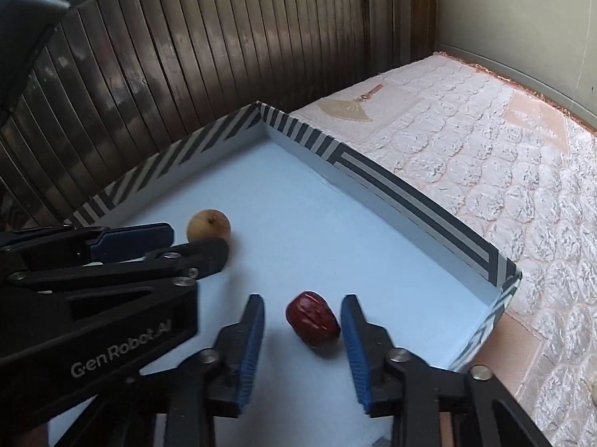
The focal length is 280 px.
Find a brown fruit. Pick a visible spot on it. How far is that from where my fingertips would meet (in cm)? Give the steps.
Where the fingertips would meet: pixel (299, 309), depth ≈ 12.9 cm
Brown fruit: pixel (309, 315), depth ≈ 11.5 cm
Ahead = object depth − fingertip depth = 11.5 − 12.9 = -1.4 cm
Right of the fingertips ≈ 0.4 cm
Down from the fingertips ≈ -0.2 cm
Straight-line distance = √(ahead² + right² + down²) = √((-1.4)² + 0.4² + (-0.2)²) = 1.5 cm
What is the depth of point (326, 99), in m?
0.284
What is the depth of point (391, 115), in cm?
24.9
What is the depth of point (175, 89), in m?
0.272
